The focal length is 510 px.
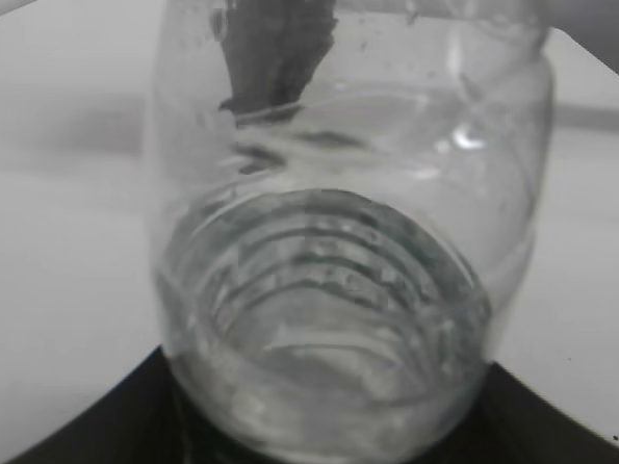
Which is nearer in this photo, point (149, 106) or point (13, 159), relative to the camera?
point (13, 159)

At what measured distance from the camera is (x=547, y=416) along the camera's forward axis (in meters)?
0.08

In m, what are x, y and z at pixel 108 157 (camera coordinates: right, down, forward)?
(-0.107, -0.040, 0.271)

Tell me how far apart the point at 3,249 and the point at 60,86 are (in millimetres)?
181

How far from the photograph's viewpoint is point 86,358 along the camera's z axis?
0.543 ft

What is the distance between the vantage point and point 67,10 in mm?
507

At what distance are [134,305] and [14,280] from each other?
4.8cm

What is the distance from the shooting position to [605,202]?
26.6 cm

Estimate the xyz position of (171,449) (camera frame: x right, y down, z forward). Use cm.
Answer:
(-2.4, 3.8, 9.3)

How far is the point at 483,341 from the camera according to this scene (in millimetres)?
188

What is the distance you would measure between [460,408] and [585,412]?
8.6 centimetres

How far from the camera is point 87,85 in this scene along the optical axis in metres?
0.35

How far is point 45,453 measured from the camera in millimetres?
72

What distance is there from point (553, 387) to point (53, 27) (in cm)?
48.8

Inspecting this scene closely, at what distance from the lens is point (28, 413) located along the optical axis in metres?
0.15

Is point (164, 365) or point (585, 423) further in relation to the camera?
point (585, 423)

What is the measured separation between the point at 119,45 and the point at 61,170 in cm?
21.7

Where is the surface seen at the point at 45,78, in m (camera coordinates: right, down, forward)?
(-0.187, -0.108, 0.358)

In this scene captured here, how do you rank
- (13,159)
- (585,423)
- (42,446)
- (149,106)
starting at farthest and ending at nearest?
1. (149,106)
2. (13,159)
3. (585,423)
4. (42,446)

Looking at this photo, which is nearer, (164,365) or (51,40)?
(164,365)

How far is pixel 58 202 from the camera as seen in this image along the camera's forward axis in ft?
0.78

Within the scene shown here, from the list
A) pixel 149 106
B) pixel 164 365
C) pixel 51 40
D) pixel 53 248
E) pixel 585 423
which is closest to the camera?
pixel 164 365

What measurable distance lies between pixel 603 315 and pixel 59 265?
20.8cm
